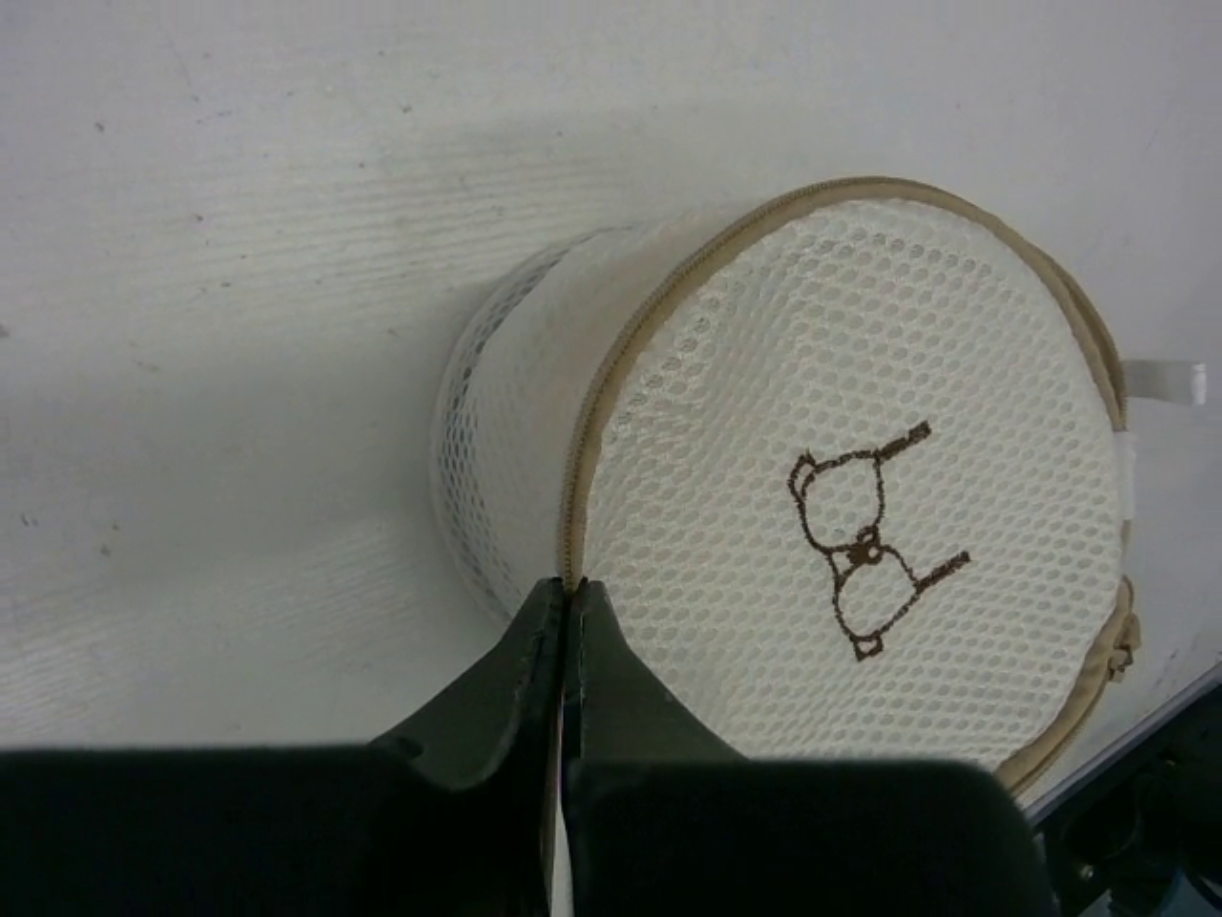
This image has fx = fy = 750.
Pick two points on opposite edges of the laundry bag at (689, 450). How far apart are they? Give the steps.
Real size ≈ 19.3 cm
Edges: (435, 418), (1128, 506)
Size in the image = sqrt((1128 - 435)^2 + (506 - 418)^2) = 699 px
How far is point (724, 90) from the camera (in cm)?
25.7
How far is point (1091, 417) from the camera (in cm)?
18.2
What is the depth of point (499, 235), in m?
0.23
